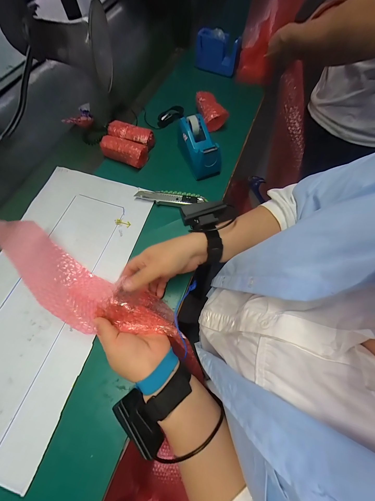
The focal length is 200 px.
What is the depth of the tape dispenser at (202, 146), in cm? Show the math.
Edge pixels: (182, 117), (214, 175)
Actual size ≈ 15.0 cm
Size in pixels = √((214 − 182)² + (175 − 117)²) = 66 px
Depth = focal length × actual size ÷ size in pixels = 200 × 15.0 ÷ 66 = 45.5 cm
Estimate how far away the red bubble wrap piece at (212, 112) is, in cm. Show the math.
Edge pixels: (198, 91), (219, 129)
Actual size ≈ 11.4 cm
Size in pixels = √((219 − 198)² + (129 − 91)²) = 43 px
Depth = focal length × actual size ÷ size in pixels = 200 × 11.4 ÷ 43 = 53.0 cm
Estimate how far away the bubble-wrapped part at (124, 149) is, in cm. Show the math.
Edge pixels: (100, 142), (147, 160)
Actual size ≈ 11.9 cm
Size in pixels = √((147 − 100)² + (160 − 142)²) = 50 px
Depth = focal length × actual size ÷ size in pixels = 200 × 11.9 ÷ 50 = 47.6 cm
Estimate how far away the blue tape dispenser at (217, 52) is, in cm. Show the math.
Edge pixels: (218, 28), (218, 74)
Actual size ≈ 14.4 cm
Size in pixels = 74 − 28 = 46 px
Depth = focal length × actual size ÷ size in pixels = 200 × 14.4 ÷ 46 = 62.6 cm
